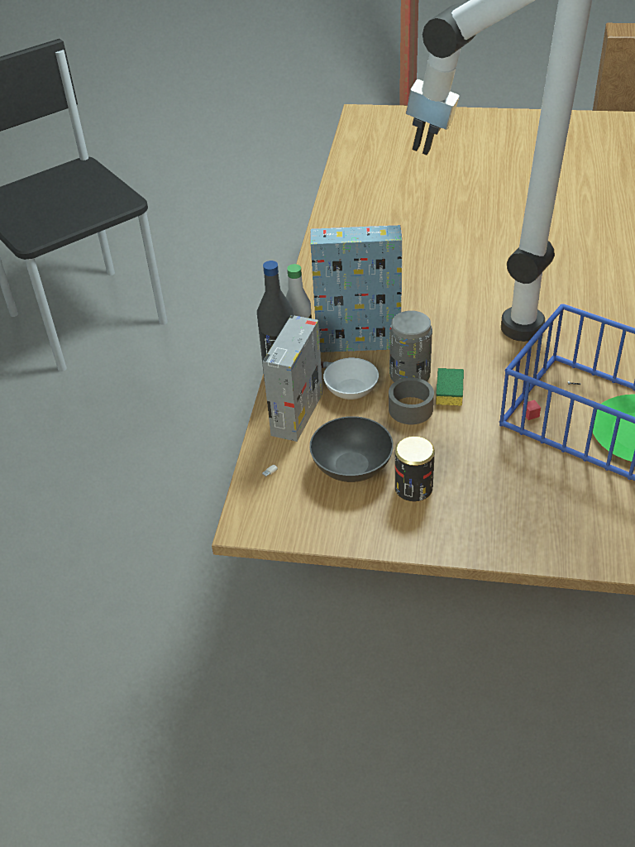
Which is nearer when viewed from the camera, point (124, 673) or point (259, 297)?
point (124, 673)

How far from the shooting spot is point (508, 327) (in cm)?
219.4

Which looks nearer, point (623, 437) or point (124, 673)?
point (623, 437)

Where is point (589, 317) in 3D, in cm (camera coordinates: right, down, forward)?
(56.4, -22.0, 202.0)

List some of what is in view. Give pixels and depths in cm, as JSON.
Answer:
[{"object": "jar", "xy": [410, 346], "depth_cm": 202.3}, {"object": "cube", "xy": [532, 410], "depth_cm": 200.3}]

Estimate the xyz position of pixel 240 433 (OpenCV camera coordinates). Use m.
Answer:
(-0.231, 0.031, 2.909)

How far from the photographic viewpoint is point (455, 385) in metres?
2.060

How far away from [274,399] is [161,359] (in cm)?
131.8

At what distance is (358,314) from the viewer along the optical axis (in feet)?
7.010

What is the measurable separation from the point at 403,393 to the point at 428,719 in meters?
0.747

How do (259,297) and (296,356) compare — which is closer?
(296,356)

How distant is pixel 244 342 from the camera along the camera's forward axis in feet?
10.570

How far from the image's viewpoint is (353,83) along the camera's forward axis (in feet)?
15.069

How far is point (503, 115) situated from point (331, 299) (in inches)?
48.87

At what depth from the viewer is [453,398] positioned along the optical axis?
204.6 centimetres

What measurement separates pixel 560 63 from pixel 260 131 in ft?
8.813

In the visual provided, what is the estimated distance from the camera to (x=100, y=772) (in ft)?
7.057

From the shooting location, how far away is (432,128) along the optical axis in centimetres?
202.8
